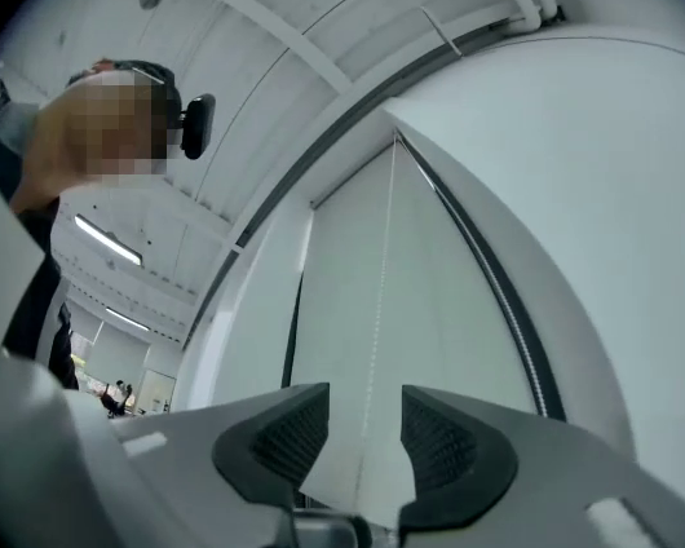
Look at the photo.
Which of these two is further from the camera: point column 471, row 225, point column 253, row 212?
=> Point column 253, row 212
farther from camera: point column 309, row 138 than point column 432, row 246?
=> Yes
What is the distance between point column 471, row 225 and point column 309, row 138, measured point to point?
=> Approximately 116.5cm
